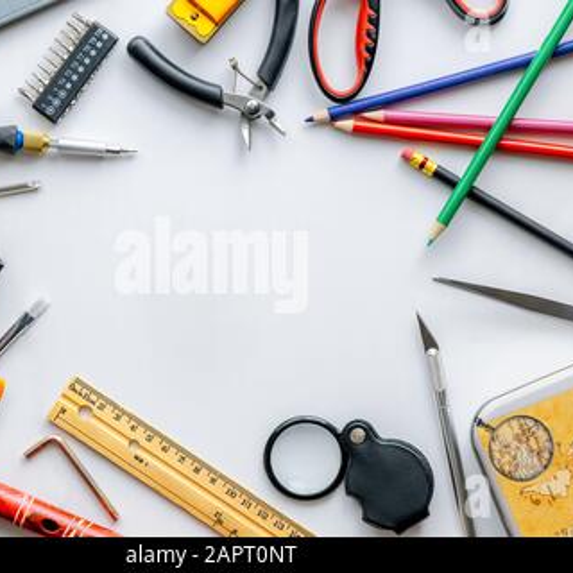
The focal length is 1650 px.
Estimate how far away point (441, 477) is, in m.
0.90
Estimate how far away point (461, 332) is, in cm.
90.4
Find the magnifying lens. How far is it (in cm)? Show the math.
Position in the image: (351, 466)
Opposite edges: (267, 441), (430, 496)
Apparent span = √((430 - 267)² + (496 - 441)²) = 172 px
Actual span ≈ 9.3 cm
Depth = focal length × actual span / apparent span = 1650 × 9.3 / 172 = 89.2 cm
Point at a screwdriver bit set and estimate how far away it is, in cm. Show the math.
Position in the image: (68, 67)
Opposite edges: (38, 111), (99, 24)
Apparent span = √((99 - 38)² + (111 - 24)²) = 106 px
Actual span ≈ 5.8 cm
Depth = focal length × actual span / apparent span = 1650 × 5.8 / 106 = 90.3 cm
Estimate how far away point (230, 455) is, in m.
0.90
